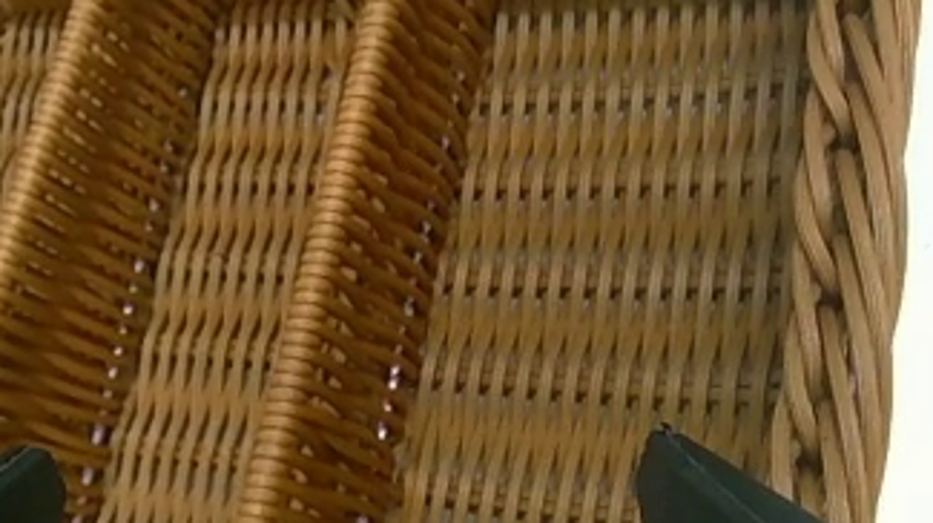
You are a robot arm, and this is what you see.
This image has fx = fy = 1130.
For the fingertips to be even with the wicker tray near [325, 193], the arm must advance 8.5 cm.
Relative to the jaws, the side-to-side position of the wicker tray is 0.6 cm left.
